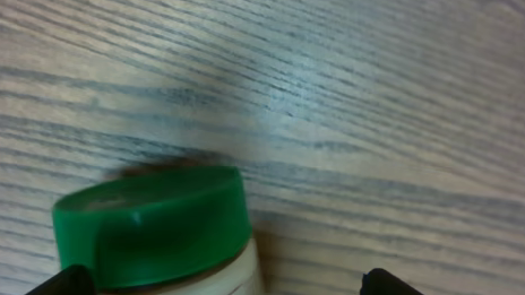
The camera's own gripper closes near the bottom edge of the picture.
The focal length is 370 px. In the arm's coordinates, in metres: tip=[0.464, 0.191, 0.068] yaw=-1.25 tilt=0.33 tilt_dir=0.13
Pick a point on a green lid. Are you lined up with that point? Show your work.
Green lid: at (149, 227)
Where the gripper would land: (224, 241)
Offset right in the image ≈ -0.024 m
Offset up in the image ≈ 0.009 m
Image right, in the arm's axes = (cos(yaw), sin(yaw)) = (cos(-1.25), sin(-1.25)) = (0.315, -0.949)
Image up, in the arm's axes = (-sin(yaw), cos(yaw)) = (0.949, 0.315)
Move = offset right × image right + offset up × image up = -0.024 × (0.315, -0.949) + 0.009 × (0.949, 0.315) = (0.001, 0.026) m
Goal = tip + move = (0.464, 0.191) + (0.001, 0.026) = (0.465, 0.217) m
Distance to move = √(0.001² + 0.026²) = 0.026 m
Lined up (within 0.02 m)? 0.026 ≥ 0.02, so no
